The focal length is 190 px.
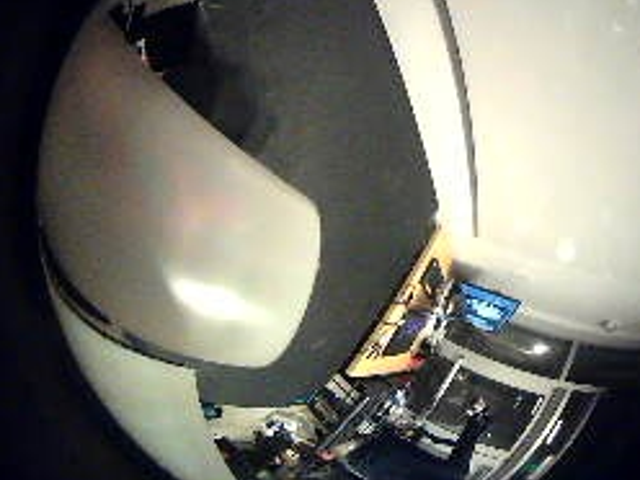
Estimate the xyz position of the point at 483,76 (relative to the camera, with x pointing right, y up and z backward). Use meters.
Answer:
(0.340, 0.346, -0.218)

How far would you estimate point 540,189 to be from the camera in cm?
31.3

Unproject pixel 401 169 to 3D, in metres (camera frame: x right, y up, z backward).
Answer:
(0.212, 0.185, -0.461)

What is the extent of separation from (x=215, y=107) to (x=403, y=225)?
531 mm

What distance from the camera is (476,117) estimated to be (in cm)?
31.8

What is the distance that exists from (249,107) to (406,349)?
1.20 meters

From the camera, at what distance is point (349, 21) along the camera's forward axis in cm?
23.9

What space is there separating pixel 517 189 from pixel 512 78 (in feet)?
1.16

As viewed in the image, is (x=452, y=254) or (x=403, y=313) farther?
(x=452, y=254)

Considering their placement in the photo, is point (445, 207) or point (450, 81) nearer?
point (450, 81)

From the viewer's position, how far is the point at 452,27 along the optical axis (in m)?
0.18

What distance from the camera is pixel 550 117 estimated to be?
0.525ft

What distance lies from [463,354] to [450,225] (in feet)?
5.07

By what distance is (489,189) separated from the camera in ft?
1.53

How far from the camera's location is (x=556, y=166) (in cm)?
22.7

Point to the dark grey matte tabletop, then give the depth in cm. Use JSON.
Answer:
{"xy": [362, 122], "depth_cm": 34.9}

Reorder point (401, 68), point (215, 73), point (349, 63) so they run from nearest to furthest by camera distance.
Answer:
point (215, 73), point (349, 63), point (401, 68)

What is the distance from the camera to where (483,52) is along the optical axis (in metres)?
0.18
